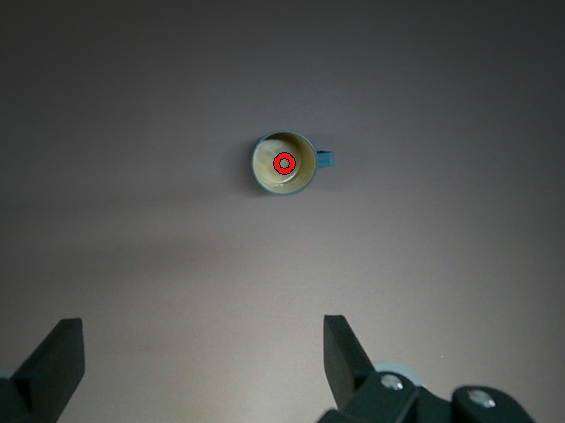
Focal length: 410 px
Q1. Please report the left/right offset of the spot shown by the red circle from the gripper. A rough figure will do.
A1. Something like 9 cm to the right.

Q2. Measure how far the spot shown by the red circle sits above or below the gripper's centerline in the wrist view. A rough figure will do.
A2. Should be 3 cm up.

